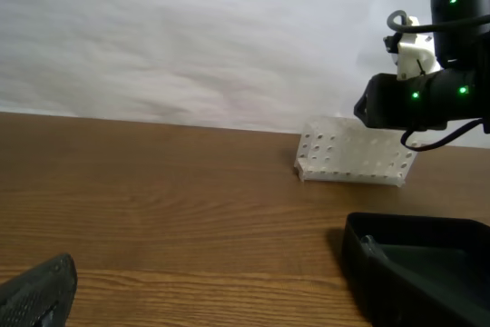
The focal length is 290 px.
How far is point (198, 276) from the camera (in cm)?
30.2
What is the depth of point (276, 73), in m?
0.579
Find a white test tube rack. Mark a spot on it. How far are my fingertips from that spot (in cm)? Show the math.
Where the fingertips would meet: at (218, 273), depth ≈ 9.7 cm
White test tube rack: at (355, 159), depth ≈ 46.9 cm
Ahead = object depth - fingertip depth = 46.9 - 9.7 = 37.2 cm
Right of the fingertips ≈ 22.0 cm
Down from the fingertips ≈ -4.4 cm
Distance = √(ahead² + right² + down²) = √(37.2² + 22.0² + (-4.4)²) = 43.4 cm
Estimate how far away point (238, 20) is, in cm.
53.0
